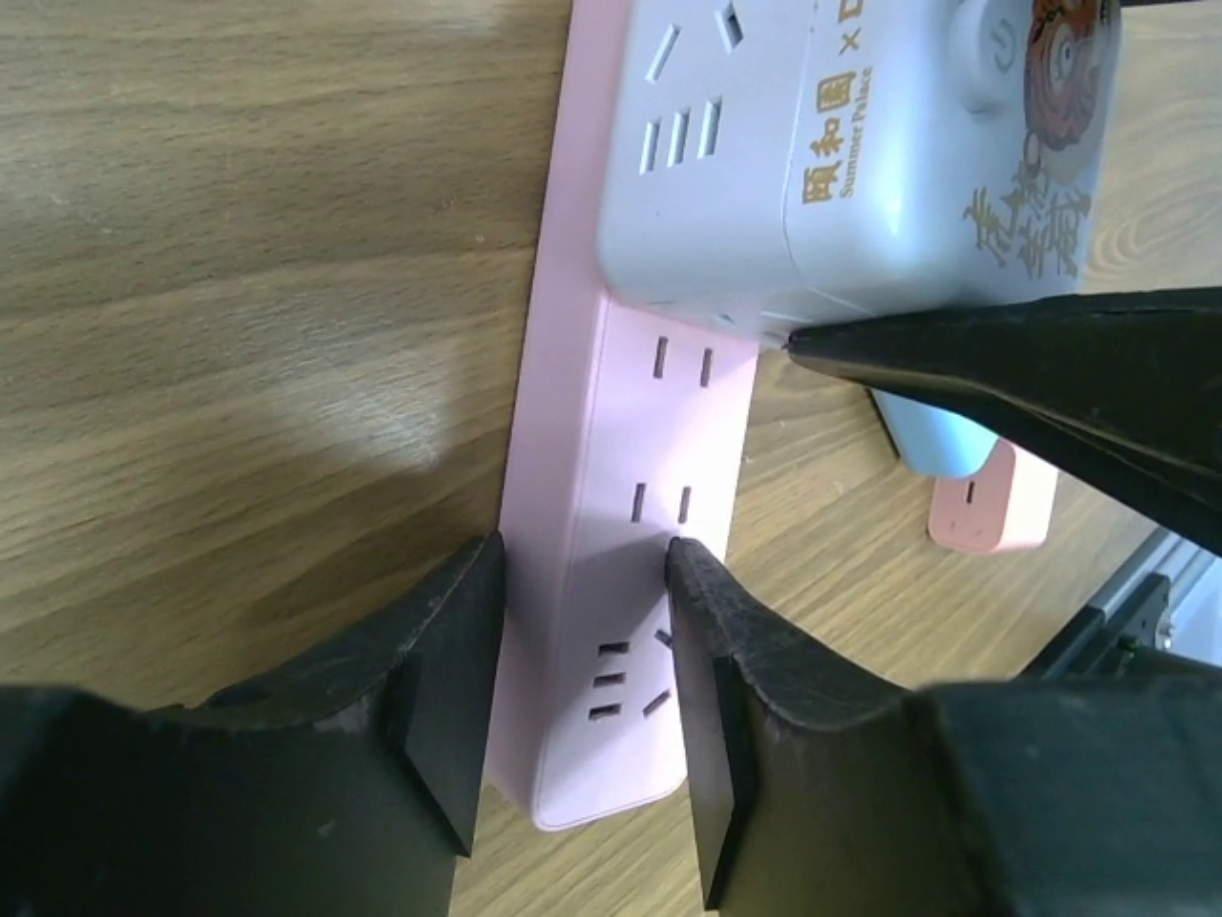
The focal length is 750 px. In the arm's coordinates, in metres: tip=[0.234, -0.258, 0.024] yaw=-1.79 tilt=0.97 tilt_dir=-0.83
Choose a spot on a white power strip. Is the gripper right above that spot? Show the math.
White power strip: at (634, 400)
Spot straight below the gripper: (586, 550)
Offset right in the picture ~ 0.002 m
Offset up in the picture ~ 0.030 m
Picture right, in the arm's axes = (cos(yaw), sin(yaw)) = (cos(-1.79), sin(-1.79)) = (-0.217, -0.976)
Picture up, in the arm's axes = (-sin(yaw), cos(yaw)) = (0.976, -0.217)
Move = offset right * picture right + offset up * picture up = 0.002 * (-0.217, -0.976) + 0.030 * (0.976, -0.217) = (0.029, -0.008) m
New position = tip + move = (0.234, -0.258) + (0.029, -0.008) = (0.263, -0.266) m
Length of the move = sqrt(0.029**2 + (-0.008)**2) = 0.030 m
Lined up (within 0.02 m)? 0.030 >= 0.02, so no
